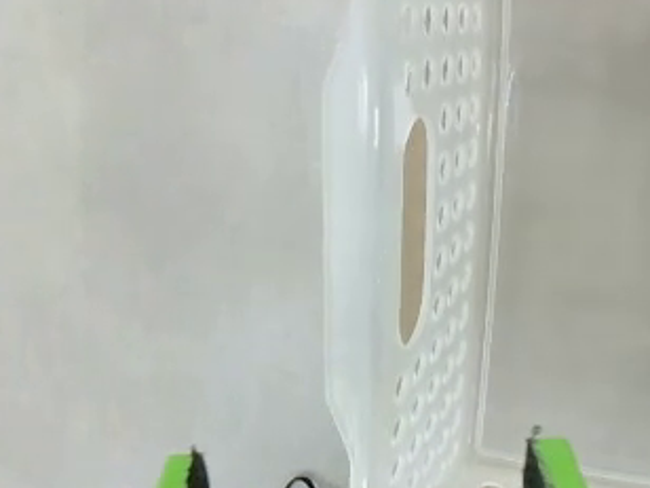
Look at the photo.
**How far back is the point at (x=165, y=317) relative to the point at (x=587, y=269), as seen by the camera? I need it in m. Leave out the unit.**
1.25

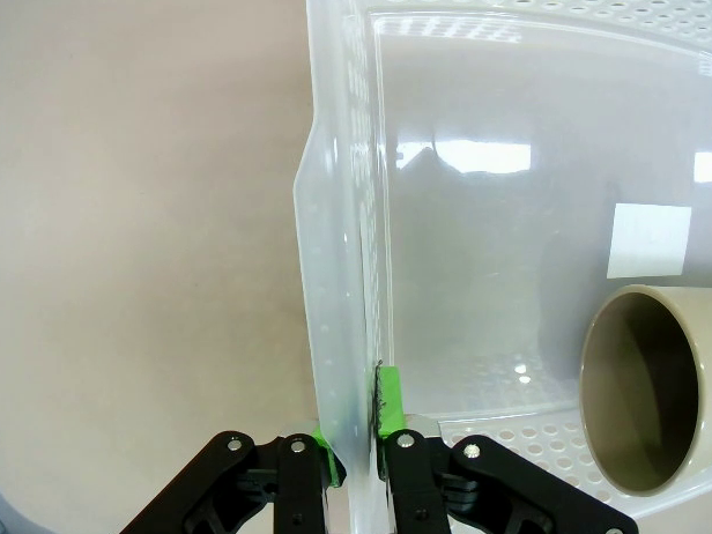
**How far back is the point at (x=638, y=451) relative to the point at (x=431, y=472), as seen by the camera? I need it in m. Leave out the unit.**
0.06

